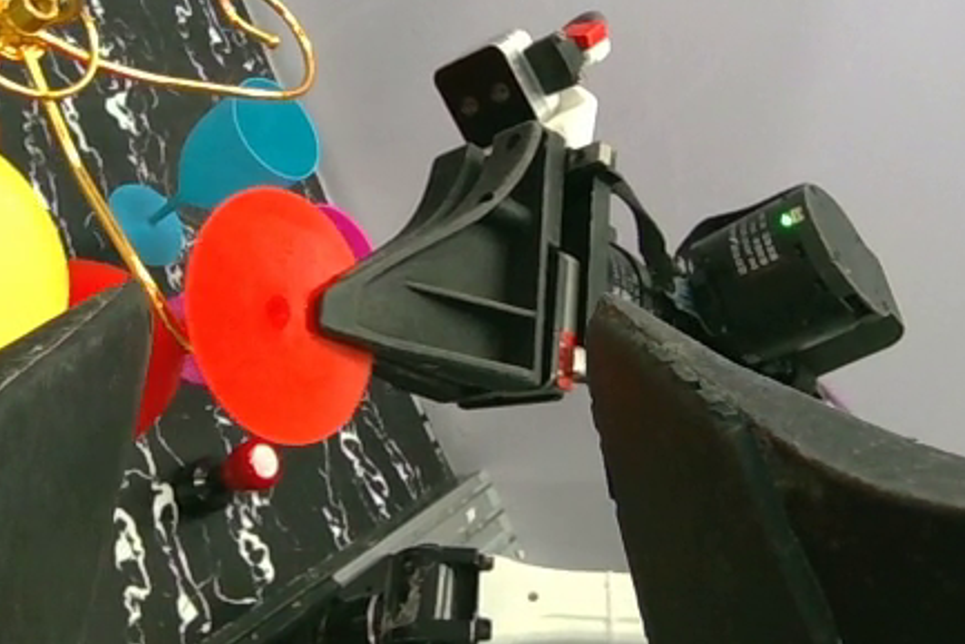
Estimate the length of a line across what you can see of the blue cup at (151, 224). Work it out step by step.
Actual size ≈ 7.2 cm
Edges: (128, 186), (174, 262)
Size in the image = sqrt((174 - 128)^2 + (262 - 186)^2) = 89 px
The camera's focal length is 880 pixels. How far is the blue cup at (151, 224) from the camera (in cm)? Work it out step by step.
Depth = focal length * actual size / size in the image = 880 * 7.2 / 89 = 71.2 cm
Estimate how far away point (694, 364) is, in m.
0.108
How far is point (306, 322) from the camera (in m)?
0.259
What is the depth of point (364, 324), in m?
0.269
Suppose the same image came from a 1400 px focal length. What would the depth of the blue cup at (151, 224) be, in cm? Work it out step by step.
Depth = focal length * actual size / size in the image = 1400 * 7.2 / 89 = 113.3 cm
